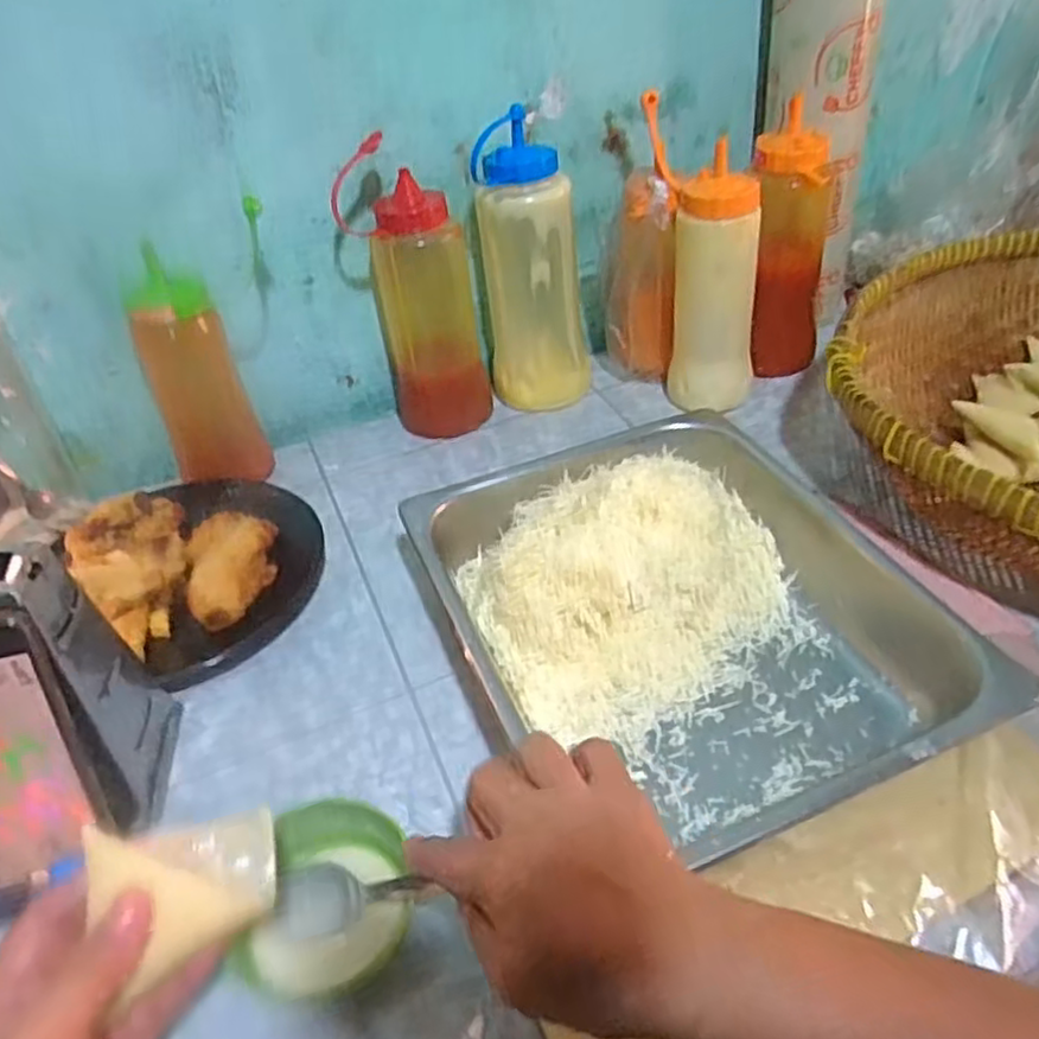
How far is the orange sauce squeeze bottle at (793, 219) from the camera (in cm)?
73.0
